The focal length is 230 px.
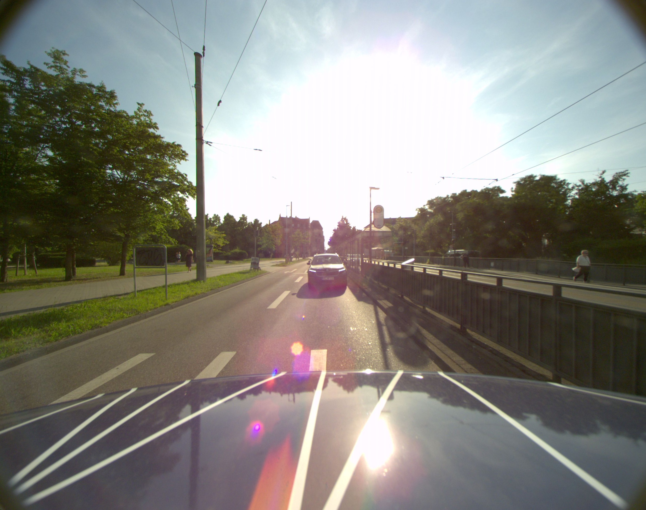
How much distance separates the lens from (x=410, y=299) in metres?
5.76

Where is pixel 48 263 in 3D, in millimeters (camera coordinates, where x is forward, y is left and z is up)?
(24578, 29895, -614)

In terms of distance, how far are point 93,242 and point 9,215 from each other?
9.89 ft

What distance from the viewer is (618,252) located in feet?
61.6

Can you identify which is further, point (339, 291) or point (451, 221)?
point (451, 221)

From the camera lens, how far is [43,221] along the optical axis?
961cm

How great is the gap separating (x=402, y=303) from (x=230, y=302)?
19.0 ft

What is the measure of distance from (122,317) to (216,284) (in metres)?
5.78

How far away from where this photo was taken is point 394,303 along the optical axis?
21.0ft

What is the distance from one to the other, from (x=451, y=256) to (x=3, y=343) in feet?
103

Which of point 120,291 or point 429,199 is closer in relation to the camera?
point 120,291

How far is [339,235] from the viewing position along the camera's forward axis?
28.5 meters

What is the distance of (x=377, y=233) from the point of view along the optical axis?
13.0 meters

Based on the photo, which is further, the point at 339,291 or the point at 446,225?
the point at 446,225

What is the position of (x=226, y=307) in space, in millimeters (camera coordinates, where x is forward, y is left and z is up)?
(7443, 3205, -1633)

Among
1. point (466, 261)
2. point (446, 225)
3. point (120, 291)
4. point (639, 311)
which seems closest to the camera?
point (639, 311)

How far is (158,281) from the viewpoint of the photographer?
12.1 metres

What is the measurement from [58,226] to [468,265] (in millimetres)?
28069

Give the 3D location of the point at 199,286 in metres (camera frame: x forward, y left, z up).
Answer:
(10.58, 5.83, -1.35)

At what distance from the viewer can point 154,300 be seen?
24.6ft

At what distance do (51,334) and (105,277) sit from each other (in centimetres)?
1273

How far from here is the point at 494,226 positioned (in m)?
31.5

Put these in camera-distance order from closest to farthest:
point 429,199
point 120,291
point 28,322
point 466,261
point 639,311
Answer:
point 28,322 → point 639,311 → point 120,291 → point 466,261 → point 429,199
